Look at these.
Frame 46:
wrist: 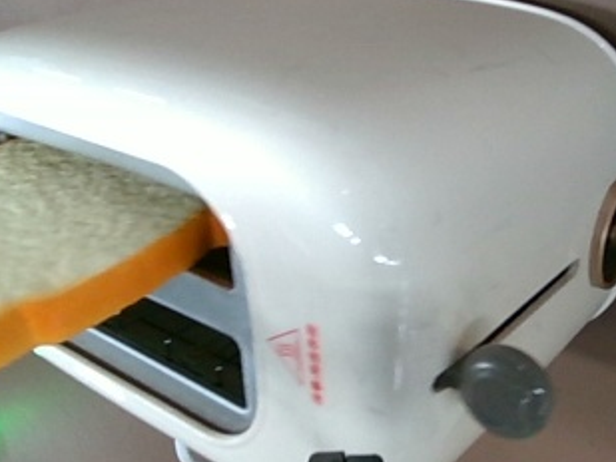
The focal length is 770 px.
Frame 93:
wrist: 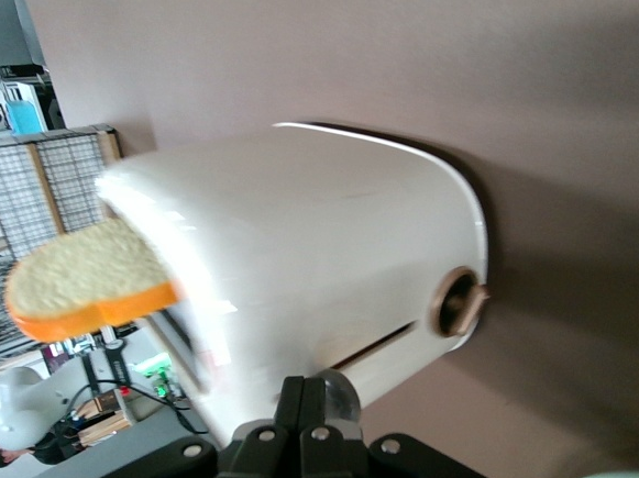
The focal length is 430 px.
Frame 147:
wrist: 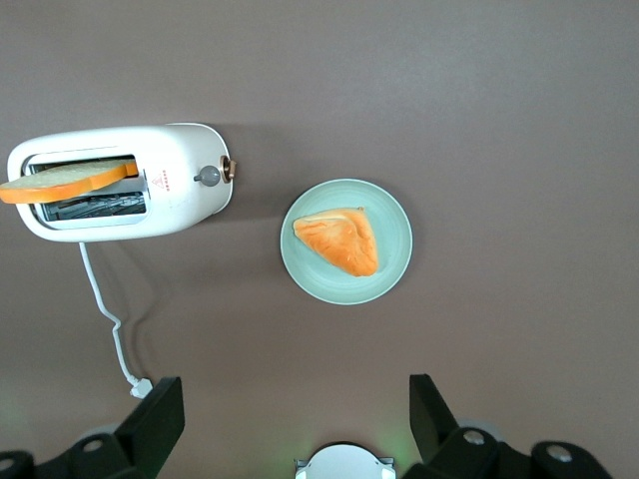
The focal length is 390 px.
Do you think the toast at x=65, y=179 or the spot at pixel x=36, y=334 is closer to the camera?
toast at x=65, y=179
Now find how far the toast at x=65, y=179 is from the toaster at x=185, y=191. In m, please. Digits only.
0.12
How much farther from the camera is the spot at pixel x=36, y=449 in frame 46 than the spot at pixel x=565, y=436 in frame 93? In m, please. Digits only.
0.59
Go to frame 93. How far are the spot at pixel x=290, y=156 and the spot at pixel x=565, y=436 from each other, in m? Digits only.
0.23
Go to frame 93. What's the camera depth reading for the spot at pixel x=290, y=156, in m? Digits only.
0.24
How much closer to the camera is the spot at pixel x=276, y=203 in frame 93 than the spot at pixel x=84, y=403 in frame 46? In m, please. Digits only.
0.52
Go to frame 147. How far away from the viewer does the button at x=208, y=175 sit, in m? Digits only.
0.44
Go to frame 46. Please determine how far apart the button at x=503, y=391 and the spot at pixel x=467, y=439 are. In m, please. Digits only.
0.04
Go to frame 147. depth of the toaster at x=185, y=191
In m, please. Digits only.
0.43
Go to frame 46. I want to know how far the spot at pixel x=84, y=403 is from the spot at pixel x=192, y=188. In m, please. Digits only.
0.54
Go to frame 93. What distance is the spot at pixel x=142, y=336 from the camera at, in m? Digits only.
1.12
